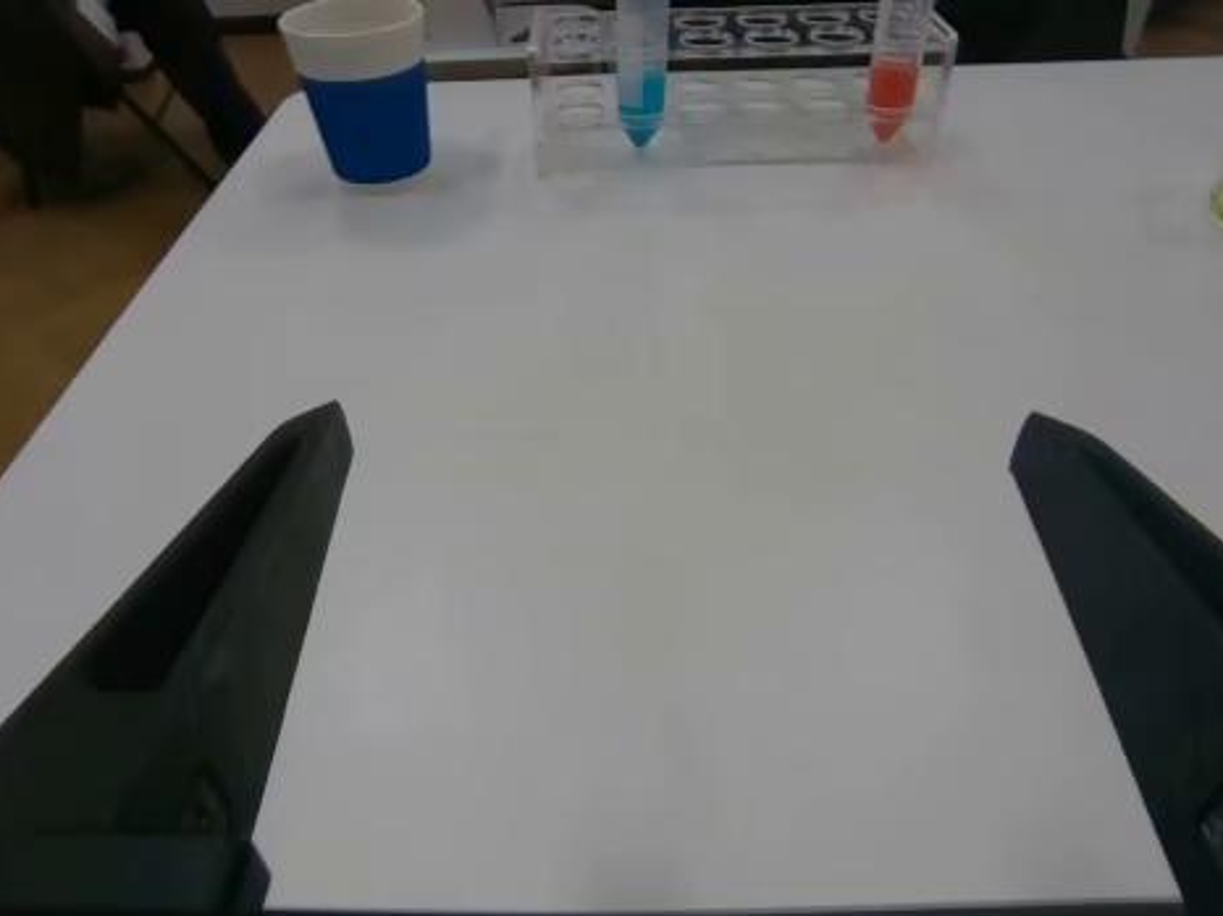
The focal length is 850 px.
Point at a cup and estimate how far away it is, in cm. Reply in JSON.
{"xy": [350, 38], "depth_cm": 42.9}
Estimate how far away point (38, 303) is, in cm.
180.6
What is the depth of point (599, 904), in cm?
21.2
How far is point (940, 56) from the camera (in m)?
0.479
